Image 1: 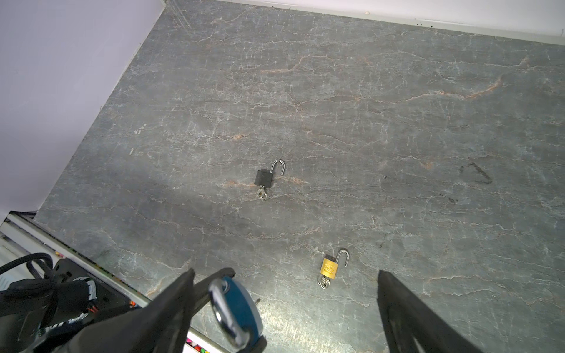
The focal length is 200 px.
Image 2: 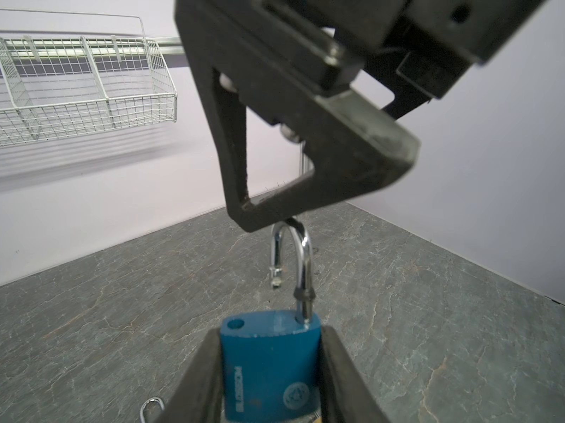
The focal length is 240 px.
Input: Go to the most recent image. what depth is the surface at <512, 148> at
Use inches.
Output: approximately 18 in
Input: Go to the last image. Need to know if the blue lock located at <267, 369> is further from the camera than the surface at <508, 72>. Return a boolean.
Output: false
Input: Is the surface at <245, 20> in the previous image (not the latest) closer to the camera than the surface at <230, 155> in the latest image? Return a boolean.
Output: false
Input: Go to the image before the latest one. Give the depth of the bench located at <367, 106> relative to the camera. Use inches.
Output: approximately 16 in
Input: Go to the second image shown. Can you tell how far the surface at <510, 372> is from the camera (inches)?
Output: approximately 13 in
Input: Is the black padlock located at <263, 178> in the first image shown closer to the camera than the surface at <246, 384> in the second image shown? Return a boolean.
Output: false
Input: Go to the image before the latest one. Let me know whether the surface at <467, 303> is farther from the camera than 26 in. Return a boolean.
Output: false
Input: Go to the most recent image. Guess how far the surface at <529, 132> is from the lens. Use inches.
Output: approximately 17 in
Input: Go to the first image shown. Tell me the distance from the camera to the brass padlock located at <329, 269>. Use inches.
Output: approximately 13 in
